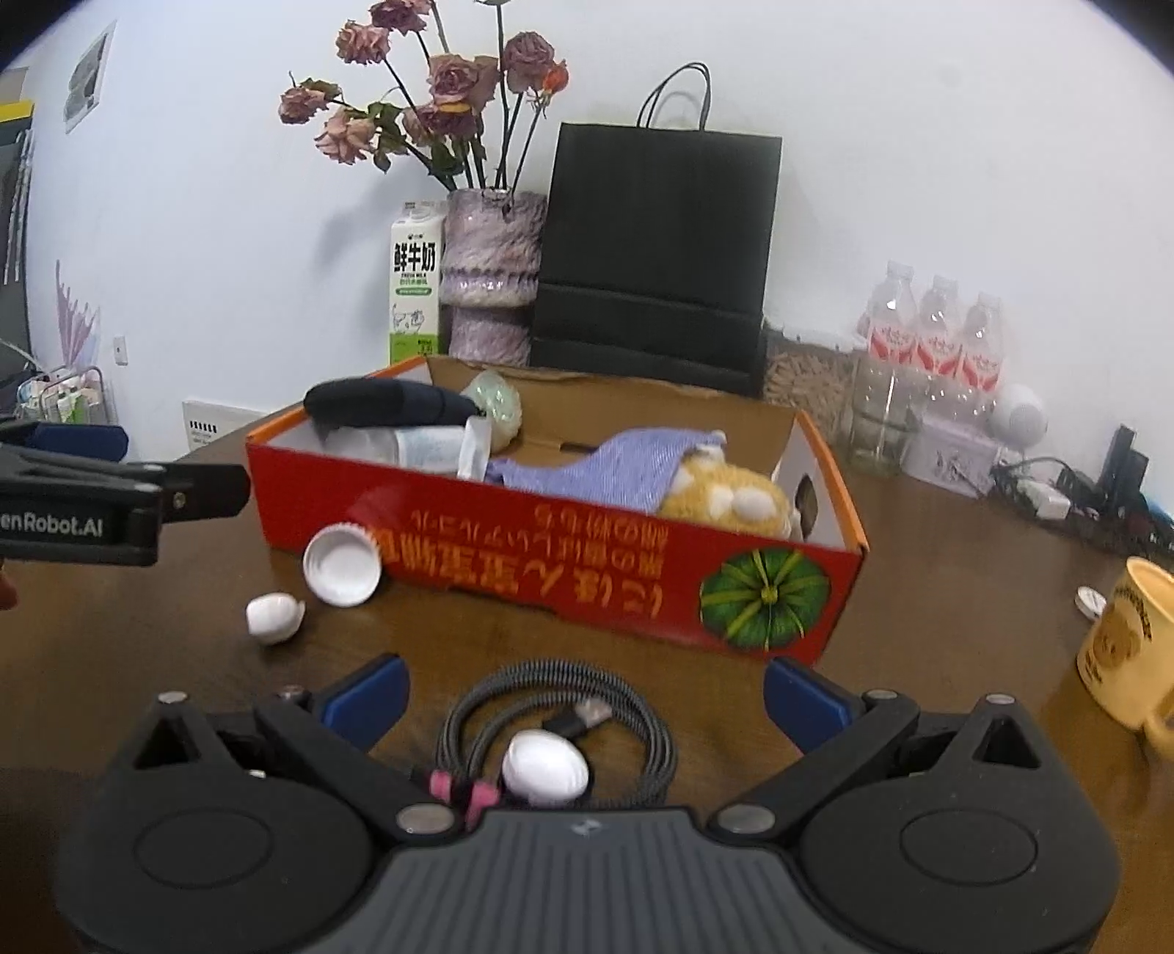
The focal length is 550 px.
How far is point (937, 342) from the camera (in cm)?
51.1
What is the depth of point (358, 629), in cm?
24.7
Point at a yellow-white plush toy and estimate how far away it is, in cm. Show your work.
Location: (711, 492)
Opposite edges: (674, 478), (788, 500)
Size in the image = √((788 - 674)² + (500 - 478)²) = 116 px
Physical size ≈ 6.8 cm
Depth = focal length · physical size / size in the image = 550 · 6.8 / 116 = 32.2 cm
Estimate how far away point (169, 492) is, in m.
0.127
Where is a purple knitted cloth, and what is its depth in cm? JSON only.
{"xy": [629, 472], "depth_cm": 32.3}
